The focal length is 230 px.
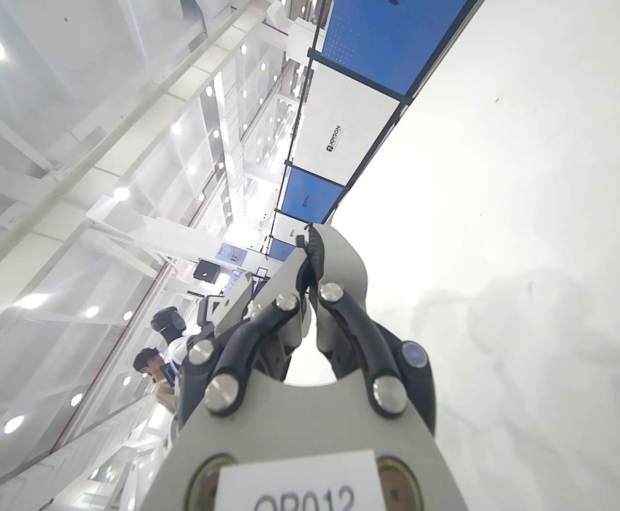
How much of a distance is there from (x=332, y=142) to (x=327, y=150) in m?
0.120

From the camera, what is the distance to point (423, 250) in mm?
225

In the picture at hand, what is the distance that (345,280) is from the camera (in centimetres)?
9.5

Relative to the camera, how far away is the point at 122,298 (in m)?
4.642

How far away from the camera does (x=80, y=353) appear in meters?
3.962

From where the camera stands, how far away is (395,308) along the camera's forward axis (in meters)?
0.234

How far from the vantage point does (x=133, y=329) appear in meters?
4.668

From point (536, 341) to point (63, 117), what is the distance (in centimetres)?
517.0

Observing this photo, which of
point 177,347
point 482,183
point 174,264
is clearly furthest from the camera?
point 174,264

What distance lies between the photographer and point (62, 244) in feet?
10.570

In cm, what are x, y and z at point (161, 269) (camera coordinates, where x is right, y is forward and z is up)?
(-372.9, 528.5, -58.1)

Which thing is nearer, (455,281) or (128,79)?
(455,281)

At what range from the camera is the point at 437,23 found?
161.7 cm

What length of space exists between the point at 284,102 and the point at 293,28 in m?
1.529

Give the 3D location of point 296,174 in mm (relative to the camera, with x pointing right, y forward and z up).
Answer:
(-239, 3162, 1027)

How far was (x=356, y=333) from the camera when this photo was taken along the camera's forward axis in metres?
0.072

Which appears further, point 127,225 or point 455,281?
point 127,225

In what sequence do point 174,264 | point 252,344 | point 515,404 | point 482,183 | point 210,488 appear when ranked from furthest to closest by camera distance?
point 174,264
point 482,183
point 515,404
point 252,344
point 210,488

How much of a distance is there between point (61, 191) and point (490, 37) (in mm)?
5205

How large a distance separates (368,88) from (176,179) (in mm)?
4441

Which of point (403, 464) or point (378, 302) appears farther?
point (378, 302)

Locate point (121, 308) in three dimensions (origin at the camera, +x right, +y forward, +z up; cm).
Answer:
(-416.5, 465.2, -135.4)

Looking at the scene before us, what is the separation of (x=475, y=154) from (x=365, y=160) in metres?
2.773
